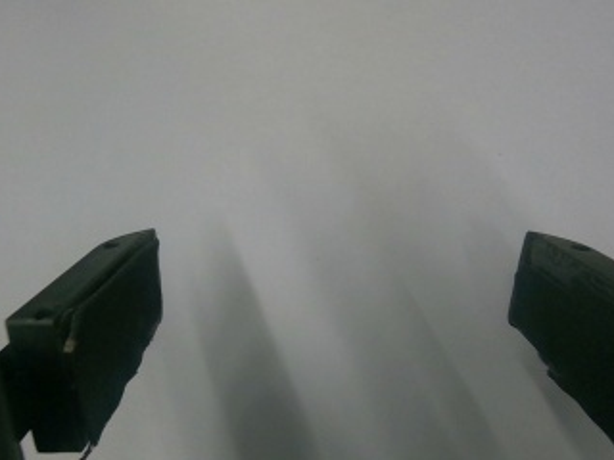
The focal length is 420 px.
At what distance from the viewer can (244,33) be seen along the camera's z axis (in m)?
0.191

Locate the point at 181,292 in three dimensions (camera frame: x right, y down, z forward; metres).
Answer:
(-0.041, 0.020, 0.135)

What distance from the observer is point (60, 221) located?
0.490 feet

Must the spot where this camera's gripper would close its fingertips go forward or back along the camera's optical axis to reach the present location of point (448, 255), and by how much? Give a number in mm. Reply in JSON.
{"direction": "forward", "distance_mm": 25}

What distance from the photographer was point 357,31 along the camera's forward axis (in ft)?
0.620

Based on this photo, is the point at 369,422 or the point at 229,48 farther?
the point at 229,48

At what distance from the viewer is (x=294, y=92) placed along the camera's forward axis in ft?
0.568

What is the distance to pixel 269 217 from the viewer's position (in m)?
0.147

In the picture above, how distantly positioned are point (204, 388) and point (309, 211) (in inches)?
2.62

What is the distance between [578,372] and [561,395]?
0.170ft

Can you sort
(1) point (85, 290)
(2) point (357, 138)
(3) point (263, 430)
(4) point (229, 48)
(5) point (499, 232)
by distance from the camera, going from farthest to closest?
(4) point (229, 48) → (2) point (357, 138) → (5) point (499, 232) → (3) point (263, 430) → (1) point (85, 290)

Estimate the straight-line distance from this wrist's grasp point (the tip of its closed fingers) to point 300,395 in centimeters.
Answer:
4.2

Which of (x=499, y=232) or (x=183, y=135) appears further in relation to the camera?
(x=183, y=135)

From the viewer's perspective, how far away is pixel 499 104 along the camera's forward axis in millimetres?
167

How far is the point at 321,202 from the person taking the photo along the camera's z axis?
14.9 cm

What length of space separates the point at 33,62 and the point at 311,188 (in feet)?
0.490

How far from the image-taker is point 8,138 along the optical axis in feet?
0.554

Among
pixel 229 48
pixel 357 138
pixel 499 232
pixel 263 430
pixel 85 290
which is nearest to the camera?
pixel 85 290

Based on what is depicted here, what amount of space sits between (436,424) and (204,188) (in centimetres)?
10.7

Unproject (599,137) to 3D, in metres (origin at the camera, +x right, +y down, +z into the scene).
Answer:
(0.109, -0.035, 0.158)

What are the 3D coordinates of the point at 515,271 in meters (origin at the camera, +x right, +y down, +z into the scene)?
(0.066, 0.013, 0.135)

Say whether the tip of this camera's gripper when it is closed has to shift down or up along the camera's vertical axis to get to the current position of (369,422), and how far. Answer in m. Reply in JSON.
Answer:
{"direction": "down", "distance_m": 0.047}

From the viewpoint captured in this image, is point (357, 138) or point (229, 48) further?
point (229, 48)

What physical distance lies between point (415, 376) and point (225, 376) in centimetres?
5.5

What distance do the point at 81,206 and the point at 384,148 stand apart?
11.6 cm

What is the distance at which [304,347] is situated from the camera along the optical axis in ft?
0.412

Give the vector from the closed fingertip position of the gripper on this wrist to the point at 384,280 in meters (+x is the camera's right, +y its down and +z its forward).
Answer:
(0.020, 0.010, 0.022)
